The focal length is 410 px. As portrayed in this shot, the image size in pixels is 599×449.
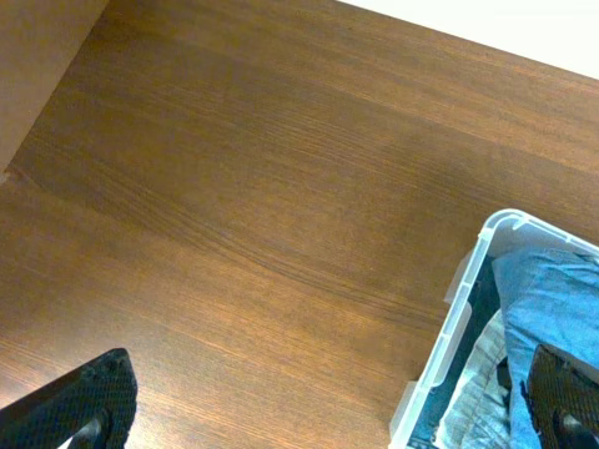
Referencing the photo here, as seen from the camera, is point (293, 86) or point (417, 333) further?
point (293, 86)

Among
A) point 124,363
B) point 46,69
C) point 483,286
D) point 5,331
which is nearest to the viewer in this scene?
point 124,363

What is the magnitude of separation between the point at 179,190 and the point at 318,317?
250 mm

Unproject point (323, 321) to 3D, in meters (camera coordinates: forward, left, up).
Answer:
(0.492, -0.031, -0.118)

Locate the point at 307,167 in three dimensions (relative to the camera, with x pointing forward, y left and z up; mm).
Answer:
(546, -12, 76)

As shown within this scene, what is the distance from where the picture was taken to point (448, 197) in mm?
517

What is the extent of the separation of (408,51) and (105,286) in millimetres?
522

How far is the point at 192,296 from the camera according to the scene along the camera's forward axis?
1.694ft

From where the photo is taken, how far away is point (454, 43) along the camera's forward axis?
0.575 m

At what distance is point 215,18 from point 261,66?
4.46 inches

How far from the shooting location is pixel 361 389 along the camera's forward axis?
1.535ft

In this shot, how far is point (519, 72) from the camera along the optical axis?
55.3cm

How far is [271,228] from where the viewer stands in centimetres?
52.9

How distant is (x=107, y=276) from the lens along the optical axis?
1.750 ft

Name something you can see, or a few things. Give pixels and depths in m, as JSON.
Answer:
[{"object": "blue garment", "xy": [595, 311], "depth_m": 0.313}]

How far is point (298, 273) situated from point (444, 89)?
0.330 m

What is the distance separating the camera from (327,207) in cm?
52.9

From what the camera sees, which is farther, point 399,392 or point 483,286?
point 399,392
